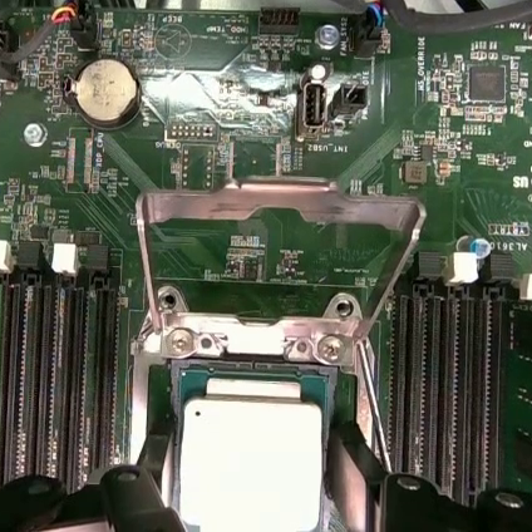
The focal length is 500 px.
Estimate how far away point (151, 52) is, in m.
0.164
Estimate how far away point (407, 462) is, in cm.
15.3
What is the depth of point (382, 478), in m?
0.106
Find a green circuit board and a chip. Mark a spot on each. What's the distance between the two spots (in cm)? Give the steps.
Green circuit board: pixel (446, 133), depth ≈ 15.9 cm
Chip: pixel (488, 79), depth ≈ 15.9 cm
Gap across the image ≈ 2.2 cm
Depth gap = 15.9 − 15.9 = 0.0 cm
Total distance = √(gap across the image² + depth gap²) = √(2.2² + 0.0²) = 2.2 cm
